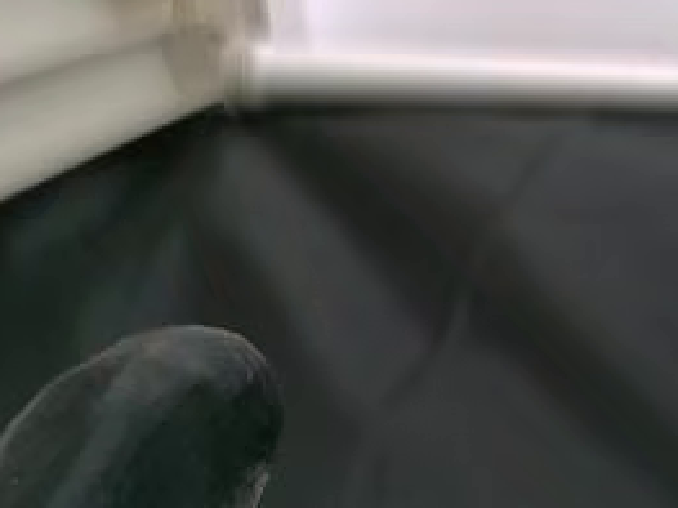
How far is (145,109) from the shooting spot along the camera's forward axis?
62.4 cm

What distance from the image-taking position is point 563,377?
34.9cm

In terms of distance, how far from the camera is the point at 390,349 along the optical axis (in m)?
0.38

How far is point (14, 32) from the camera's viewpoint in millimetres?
520

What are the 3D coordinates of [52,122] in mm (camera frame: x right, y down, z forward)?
(-141, -66, 550)

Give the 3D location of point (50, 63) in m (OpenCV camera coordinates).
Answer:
(-0.142, -0.096, 0.548)

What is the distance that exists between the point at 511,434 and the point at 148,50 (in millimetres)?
387

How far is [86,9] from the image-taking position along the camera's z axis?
1.875ft

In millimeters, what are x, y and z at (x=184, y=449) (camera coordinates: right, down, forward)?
(-11, 14, 79)

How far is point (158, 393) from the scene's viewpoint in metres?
0.08

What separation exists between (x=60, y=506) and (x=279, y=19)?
68.7cm

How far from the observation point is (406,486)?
1.004 feet

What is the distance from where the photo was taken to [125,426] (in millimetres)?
74

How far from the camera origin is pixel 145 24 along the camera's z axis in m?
0.62
